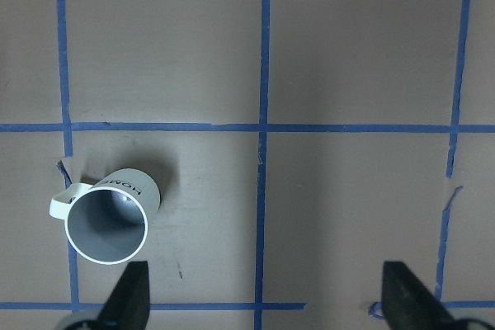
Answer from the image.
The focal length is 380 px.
In a straight line, how far is the cup from the fingertips?
a. 78.5 cm b. 36.2 cm
b. 36.2 cm
